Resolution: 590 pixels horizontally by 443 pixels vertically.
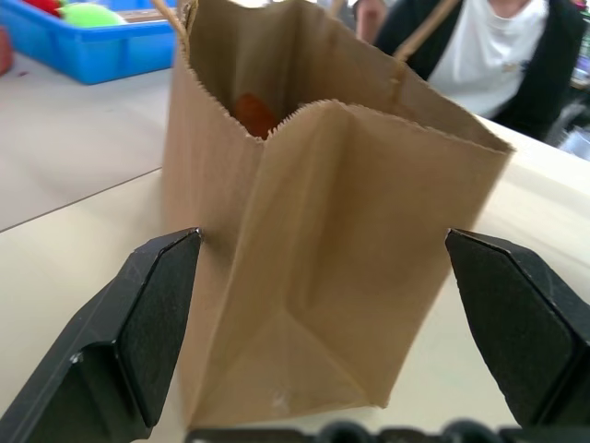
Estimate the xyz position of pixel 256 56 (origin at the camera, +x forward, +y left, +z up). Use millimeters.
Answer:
(218, 23, 100)

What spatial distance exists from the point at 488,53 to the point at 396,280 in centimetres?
95.9

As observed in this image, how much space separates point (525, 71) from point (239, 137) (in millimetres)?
1047

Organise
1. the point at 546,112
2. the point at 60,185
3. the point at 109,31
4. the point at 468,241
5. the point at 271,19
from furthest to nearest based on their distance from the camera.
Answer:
the point at 546,112 → the point at 109,31 → the point at 60,185 → the point at 271,19 → the point at 468,241

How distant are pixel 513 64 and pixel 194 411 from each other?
1.034 meters

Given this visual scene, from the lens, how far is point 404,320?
5.02 inches

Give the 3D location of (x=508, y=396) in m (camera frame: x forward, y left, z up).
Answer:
(0.076, -0.045, -0.037)

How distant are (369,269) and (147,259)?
84 mm

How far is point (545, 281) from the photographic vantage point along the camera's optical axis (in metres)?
0.070

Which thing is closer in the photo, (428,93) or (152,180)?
(428,93)

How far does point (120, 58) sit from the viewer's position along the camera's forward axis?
0.407 m

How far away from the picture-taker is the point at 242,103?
0.214m

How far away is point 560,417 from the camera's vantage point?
0.209 feet

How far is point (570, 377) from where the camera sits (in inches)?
2.42

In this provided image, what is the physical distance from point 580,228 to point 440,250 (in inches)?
15.54

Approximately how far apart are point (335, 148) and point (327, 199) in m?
0.024

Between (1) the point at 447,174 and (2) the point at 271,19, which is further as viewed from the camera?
(2) the point at 271,19

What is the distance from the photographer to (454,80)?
0.898 m

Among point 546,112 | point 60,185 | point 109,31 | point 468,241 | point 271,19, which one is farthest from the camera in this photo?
point 546,112

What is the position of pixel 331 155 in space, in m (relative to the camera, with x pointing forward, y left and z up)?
(0.115, -0.012, 0.021)

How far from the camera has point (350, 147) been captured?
0.117 meters

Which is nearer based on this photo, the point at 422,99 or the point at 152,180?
the point at 422,99

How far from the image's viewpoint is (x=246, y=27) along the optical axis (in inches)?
8.10
